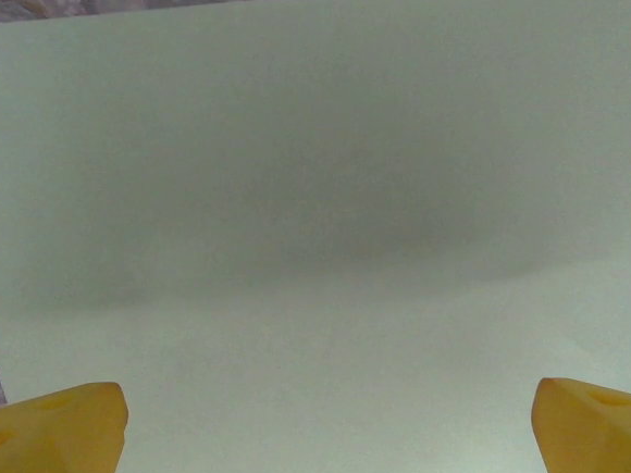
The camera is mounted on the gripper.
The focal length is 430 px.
Need to know if pixel [305, 148] is further from the camera than pixel [586, 412].
Options: Yes | No
Yes
Find the distance between pixel [504, 344] and the camera.
Options: 0.062 m | 0.125 m | 0.499 m | 0.249 m
0.125 m
Say the depth of pixel [521, 61].
Options: 0.149 m | 0.213 m | 0.073 m | 0.104 m
0.104 m
